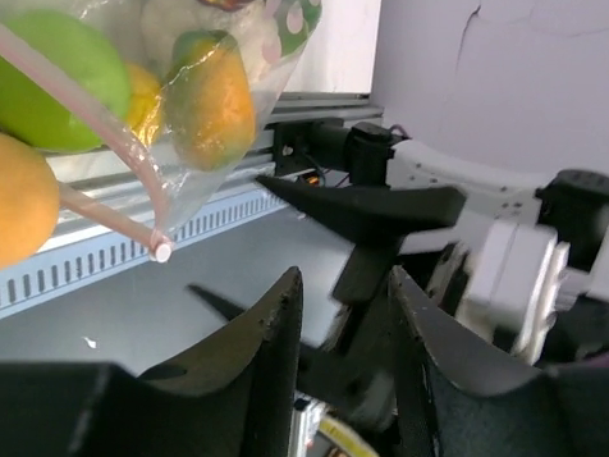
Say which is more distant from the camera: the point at (x=317, y=136) or the point at (x=559, y=97). the point at (x=559, y=97)
The point at (x=532, y=36) — depth? Round it. 33 inches
How much deeper does the point at (x=24, y=94) sit in the image than the point at (x=457, y=449)? Round it. 9 inches
distance from camera to the point at (x=285, y=227)? Round it. 28 inches
How far away from the viewer does the point at (x=101, y=338) sit? Round it. 18 inches
